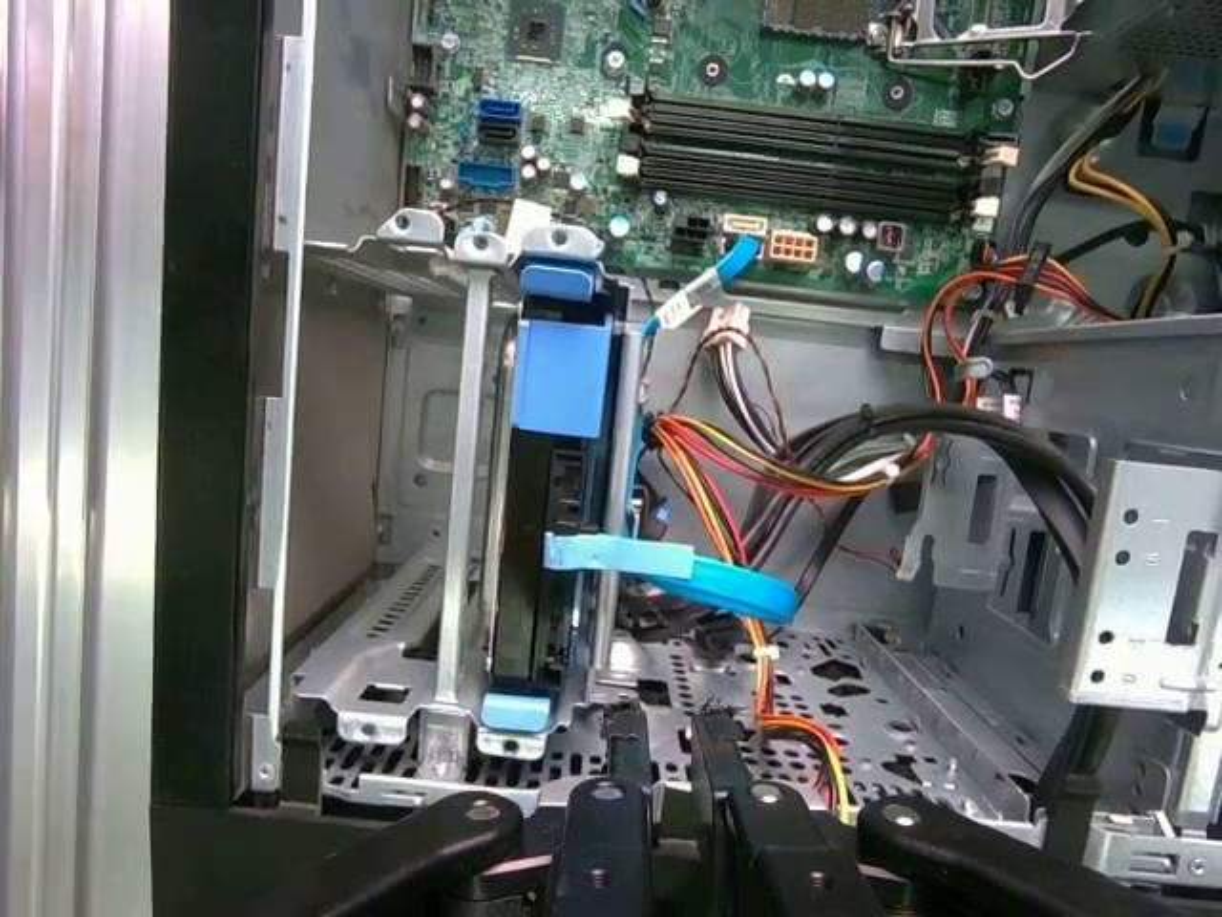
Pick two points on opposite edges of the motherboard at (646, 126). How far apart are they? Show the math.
Actual size ≈ 24.0 cm
Endpoints: (403, 102), (1007, 163)
Apparent size = sqrt((1007 - 403)^2 + (163 - 102)^2) = 607 px
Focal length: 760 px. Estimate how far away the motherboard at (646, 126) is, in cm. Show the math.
Depth = focal length * actual size / apparent size = 760 * 24.0 / 607 = 30.0 cm
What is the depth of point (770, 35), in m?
0.303
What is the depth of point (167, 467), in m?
0.165
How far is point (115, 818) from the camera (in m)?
0.176
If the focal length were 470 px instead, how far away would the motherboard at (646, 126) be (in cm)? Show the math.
Depth = focal length * actual size / apparent size = 470 * 24.0 / 607 = 18.6 cm
